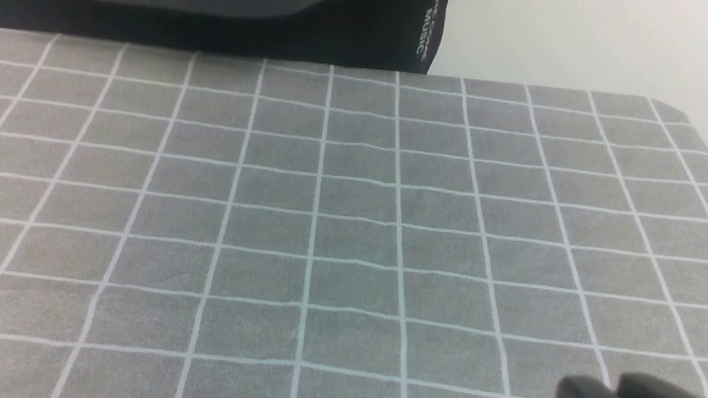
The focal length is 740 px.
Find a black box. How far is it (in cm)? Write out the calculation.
Pixel: (215, 21)
Opposite edges: (50, 32), (442, 32)
Apparent span = 442 - 50 = 392 px
Actual span ~ 35.8 cm
Distance = focal length * actual span / apparent span = 740 * 35.8 / 392 = 67.6 cm
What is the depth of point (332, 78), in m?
0.68
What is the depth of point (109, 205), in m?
0.50
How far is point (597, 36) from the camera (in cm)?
73.0
